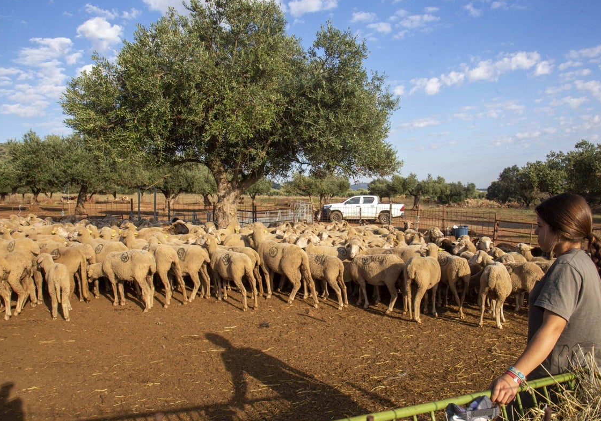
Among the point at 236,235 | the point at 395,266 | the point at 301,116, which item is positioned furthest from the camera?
the point at 301,116

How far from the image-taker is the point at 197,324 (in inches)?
296

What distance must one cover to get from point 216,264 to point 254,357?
3.65 meters

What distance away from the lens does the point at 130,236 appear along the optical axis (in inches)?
430

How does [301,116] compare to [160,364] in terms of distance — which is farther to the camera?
[301,116]

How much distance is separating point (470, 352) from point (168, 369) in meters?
4.71

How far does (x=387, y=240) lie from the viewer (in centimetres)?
1276

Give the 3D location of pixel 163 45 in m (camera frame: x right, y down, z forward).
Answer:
(-4.83, -5.80, 13.67)

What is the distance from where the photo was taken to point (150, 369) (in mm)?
5615

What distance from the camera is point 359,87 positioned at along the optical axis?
15.6 meters

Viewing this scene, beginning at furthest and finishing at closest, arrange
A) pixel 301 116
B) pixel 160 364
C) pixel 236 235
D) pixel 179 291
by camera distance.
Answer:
pixel 301 116, pixel 236 235, pixel 179 291, pixel 160 364

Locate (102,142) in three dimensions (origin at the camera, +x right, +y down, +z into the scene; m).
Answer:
(-7.01, -2.40, 13.69)

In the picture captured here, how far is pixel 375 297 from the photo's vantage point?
921cm

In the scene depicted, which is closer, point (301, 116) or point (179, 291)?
point (179, 291)

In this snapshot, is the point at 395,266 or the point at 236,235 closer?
the point at 395,266

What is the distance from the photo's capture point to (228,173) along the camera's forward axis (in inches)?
731

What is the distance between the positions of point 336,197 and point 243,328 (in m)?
50.1

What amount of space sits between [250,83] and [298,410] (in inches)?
491

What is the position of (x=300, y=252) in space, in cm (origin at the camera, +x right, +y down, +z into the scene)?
(1, 98, 912)

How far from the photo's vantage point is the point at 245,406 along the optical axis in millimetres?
4666

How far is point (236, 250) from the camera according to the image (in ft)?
32.1

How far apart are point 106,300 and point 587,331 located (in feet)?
31.0

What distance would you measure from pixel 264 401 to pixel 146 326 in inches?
144
